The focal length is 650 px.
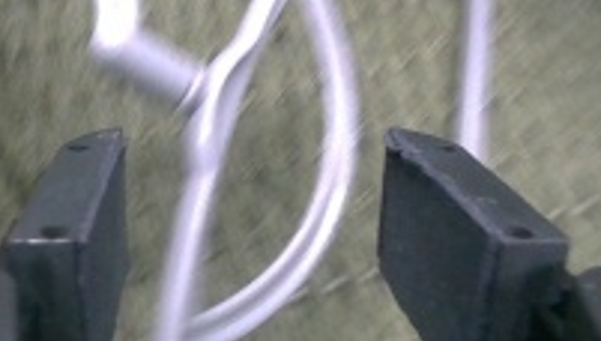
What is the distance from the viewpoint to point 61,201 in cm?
7.9

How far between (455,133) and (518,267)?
167 millimetres

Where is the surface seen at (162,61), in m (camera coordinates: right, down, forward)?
(-0.033, -0.026, 0.150)

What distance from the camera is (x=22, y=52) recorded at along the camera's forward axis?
0.245 m

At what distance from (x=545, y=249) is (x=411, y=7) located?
20.0 cm

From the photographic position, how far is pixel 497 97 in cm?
24.8

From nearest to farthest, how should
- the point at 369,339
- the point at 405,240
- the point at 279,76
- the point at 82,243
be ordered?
the point at 82,243 → the point at 405,240 → the point at 369,339 → the point at 279,76

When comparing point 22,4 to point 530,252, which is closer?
point 530,252

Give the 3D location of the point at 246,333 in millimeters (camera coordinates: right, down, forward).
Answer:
(-17, 50, 203)

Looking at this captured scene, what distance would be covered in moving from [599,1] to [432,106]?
83mm

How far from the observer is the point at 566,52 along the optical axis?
258 mm

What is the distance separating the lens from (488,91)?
24.9cm

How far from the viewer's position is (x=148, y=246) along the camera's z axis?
21.6cm

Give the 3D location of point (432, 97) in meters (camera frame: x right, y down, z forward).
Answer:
(0.047, -0.027, 0.247)

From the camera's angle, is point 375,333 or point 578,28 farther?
point 578,28

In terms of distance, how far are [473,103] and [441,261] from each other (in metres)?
0.162

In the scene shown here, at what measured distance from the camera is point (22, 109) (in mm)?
234

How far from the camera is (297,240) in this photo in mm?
214

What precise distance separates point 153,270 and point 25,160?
0.209 ft

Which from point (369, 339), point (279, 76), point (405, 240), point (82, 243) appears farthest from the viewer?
point (279, 76)

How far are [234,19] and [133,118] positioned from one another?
2.31 inches

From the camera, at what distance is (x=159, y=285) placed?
0.693 feet

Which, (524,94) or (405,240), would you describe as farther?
(524,94)
